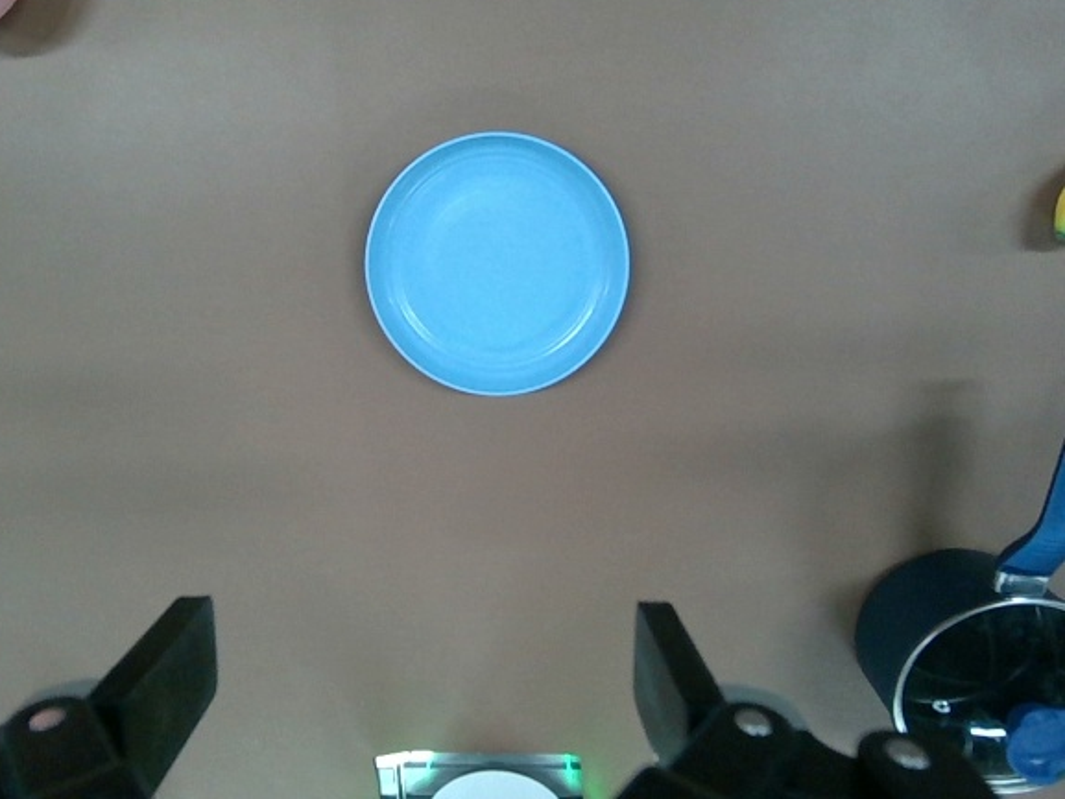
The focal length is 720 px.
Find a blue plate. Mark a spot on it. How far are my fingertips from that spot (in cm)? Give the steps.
Where the fingertips would meet: pixel (432, 619), depth ≈ 16.4 cm
Blue plate: pixel (497, 262), depth ≈ 55.6 cm
Forward = object depth − fingertip depth = 55.6 − 16.4 = 39.2 cm
Right of the fingertips ≈ 2.5 cm
Down from the fingertips ≈ -13.4 cm
Straight-line distance = √(forward² + right² + down²) = √(39.2² + 2.5² + (-13.4)²) = 41.5 cm
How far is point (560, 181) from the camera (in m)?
0.54
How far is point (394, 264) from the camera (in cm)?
55.6
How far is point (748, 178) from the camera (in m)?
0.54
